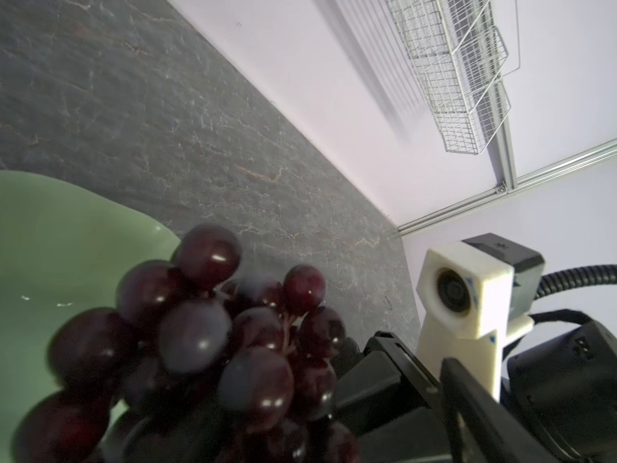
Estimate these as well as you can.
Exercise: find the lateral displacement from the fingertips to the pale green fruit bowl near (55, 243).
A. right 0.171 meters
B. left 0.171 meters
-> B
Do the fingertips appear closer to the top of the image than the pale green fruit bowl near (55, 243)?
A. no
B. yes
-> A
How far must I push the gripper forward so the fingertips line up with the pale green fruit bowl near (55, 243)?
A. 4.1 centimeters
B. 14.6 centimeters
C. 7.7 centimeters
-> C
